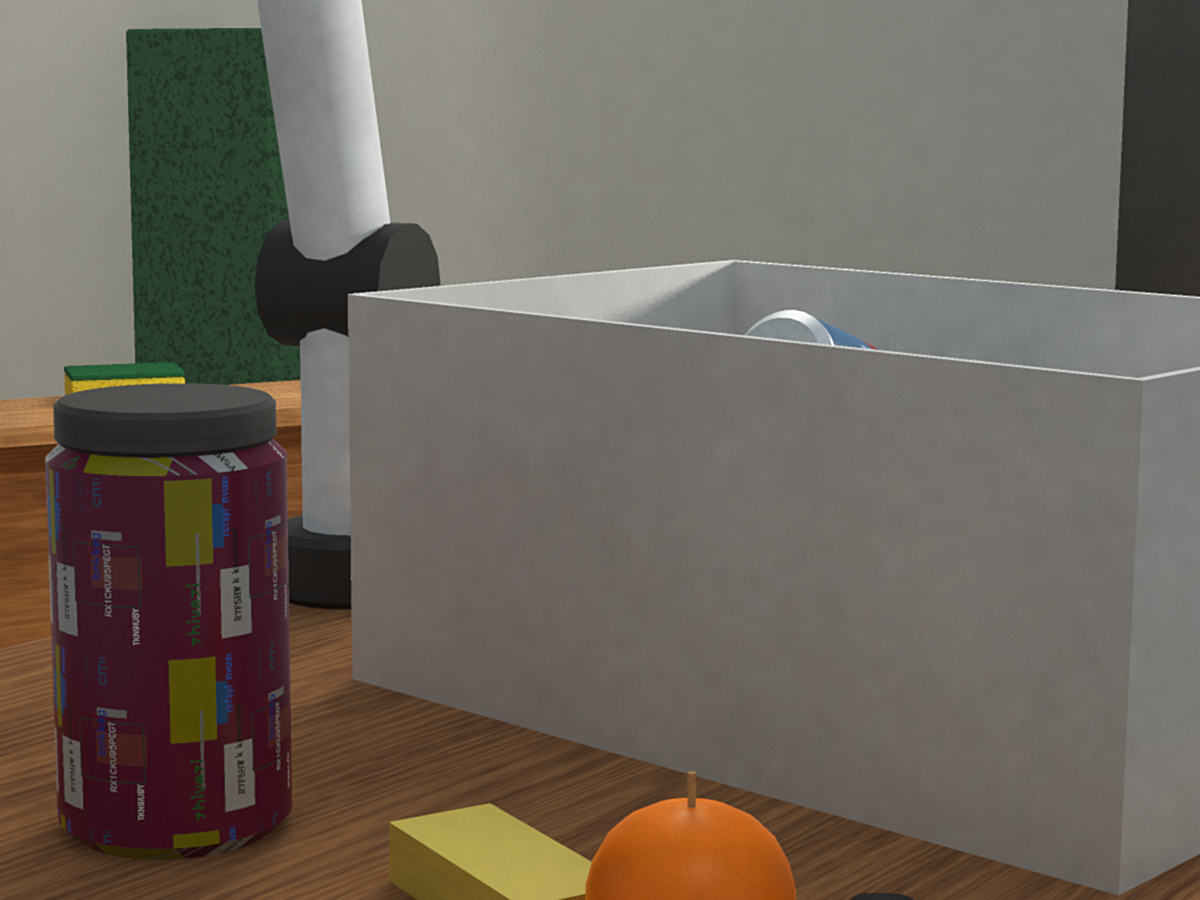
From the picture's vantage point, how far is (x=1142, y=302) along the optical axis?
3.237ft

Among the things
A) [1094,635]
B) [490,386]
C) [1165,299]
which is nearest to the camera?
[1094,635]

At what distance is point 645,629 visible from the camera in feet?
2.831

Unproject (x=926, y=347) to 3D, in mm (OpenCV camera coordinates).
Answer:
(156, -49, 1068)

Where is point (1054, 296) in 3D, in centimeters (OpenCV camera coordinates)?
(20.6, -7.0, 101.7)

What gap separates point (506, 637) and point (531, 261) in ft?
9.313

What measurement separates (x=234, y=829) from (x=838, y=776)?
21.5 centimetres

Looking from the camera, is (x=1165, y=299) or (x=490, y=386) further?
(x=1165, y=299)

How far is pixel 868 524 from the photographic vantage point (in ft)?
2.573

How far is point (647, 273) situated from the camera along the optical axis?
109.3cm

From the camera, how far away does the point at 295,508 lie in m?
2.342

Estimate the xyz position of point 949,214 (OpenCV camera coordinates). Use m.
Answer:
(0.647, -0.436, 4.144)

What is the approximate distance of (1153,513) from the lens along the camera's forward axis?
71.9cm

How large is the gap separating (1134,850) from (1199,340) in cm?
30.6

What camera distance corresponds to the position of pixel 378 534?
0.963 m

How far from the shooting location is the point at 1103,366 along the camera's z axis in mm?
1004

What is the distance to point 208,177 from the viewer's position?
10.717 ft

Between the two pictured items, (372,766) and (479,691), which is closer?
(372,766)

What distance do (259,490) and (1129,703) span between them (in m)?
0.295

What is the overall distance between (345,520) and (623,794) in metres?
0.332

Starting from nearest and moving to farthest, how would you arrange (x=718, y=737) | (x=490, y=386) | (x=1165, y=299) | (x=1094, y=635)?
(x=1094, y=635) → (x=718, y=737) → (x=490, y=386) → (x=1165, y=299)

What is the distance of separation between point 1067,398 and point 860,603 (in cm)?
11.4

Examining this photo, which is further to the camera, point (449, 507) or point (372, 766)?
point (449, 507)
